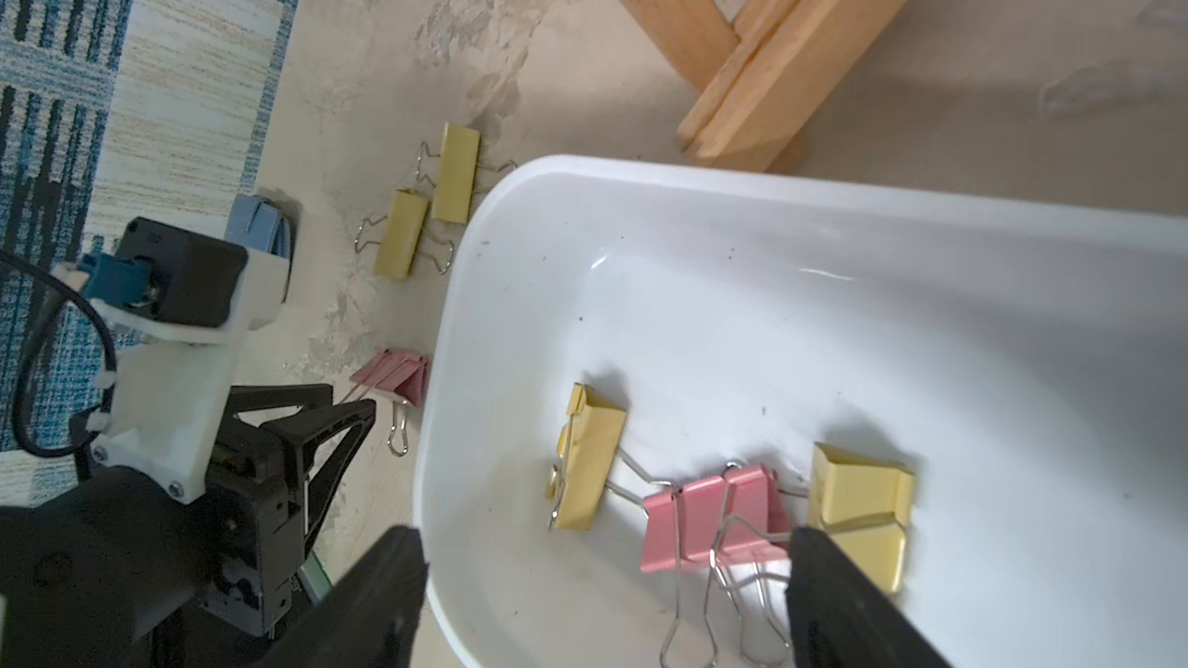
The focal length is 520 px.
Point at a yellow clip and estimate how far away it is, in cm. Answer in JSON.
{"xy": [461, 139], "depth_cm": 29.5}
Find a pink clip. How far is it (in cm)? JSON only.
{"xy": [757, 506], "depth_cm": 17.2}
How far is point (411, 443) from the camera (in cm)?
31.8
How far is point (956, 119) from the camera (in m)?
0.161
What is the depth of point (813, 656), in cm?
8.8
